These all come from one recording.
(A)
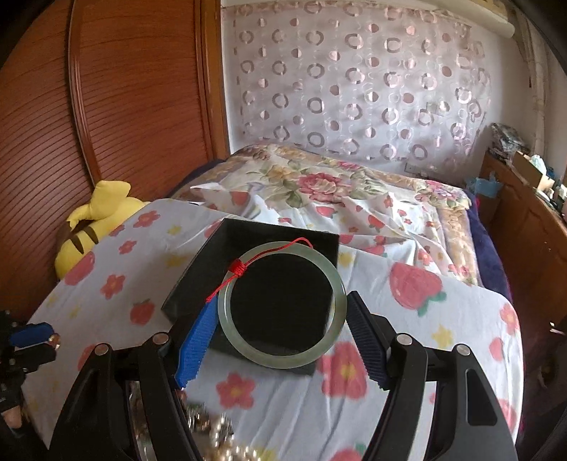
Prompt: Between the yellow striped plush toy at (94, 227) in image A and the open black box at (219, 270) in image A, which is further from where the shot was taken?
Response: yellow striped plush toy

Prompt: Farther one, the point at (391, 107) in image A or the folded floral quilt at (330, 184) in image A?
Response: point at (391, 107) in image A

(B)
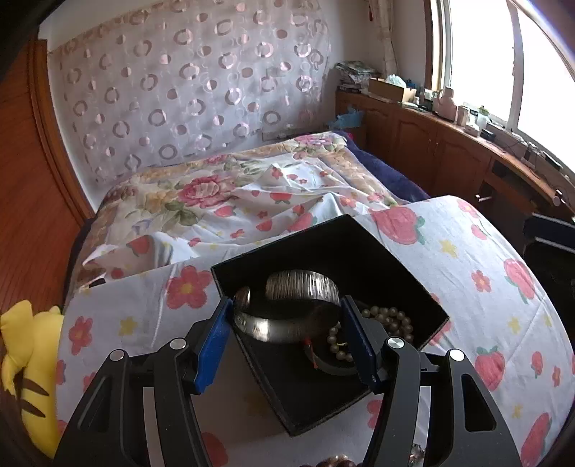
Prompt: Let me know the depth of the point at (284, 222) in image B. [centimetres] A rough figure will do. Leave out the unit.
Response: 60

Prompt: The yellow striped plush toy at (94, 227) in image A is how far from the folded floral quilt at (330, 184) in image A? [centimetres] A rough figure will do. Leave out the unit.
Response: 96

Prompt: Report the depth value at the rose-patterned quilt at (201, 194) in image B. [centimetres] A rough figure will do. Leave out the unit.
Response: 85

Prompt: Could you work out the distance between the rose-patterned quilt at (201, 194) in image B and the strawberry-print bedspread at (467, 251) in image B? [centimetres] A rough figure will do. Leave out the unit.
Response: 89

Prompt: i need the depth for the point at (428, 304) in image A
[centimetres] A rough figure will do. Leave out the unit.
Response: 20

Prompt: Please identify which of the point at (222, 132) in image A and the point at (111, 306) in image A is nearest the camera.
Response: point at (111, 306) in image A

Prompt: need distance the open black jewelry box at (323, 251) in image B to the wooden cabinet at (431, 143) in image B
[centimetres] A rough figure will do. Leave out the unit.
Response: 139

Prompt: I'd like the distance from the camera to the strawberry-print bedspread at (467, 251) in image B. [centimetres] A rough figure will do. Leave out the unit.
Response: 22

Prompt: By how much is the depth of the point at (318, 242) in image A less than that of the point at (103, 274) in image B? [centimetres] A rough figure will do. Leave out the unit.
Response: 26

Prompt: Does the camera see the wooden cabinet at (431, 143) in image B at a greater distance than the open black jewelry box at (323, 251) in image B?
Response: Yep

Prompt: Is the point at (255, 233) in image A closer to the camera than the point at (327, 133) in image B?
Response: Yep

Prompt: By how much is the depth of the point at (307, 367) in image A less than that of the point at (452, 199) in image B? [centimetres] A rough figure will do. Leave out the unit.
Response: 16

